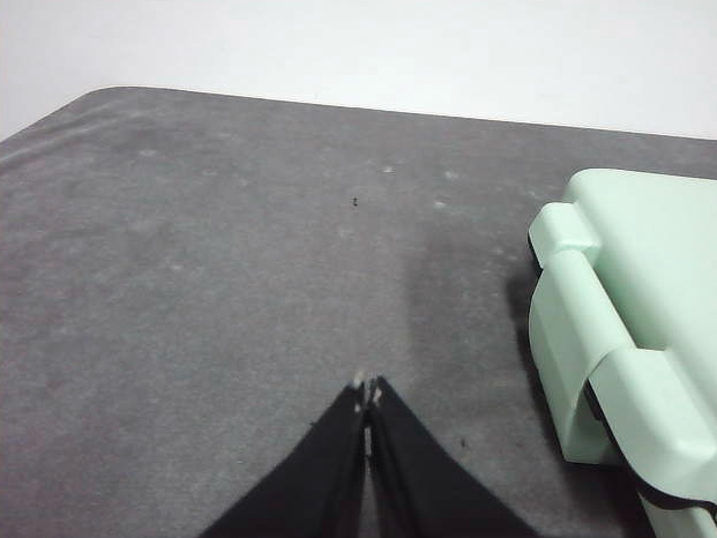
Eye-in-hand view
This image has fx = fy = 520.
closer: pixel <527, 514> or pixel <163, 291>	pixel <527, 514>
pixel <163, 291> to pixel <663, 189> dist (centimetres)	31.2
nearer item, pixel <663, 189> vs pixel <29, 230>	pixel <663, 189>
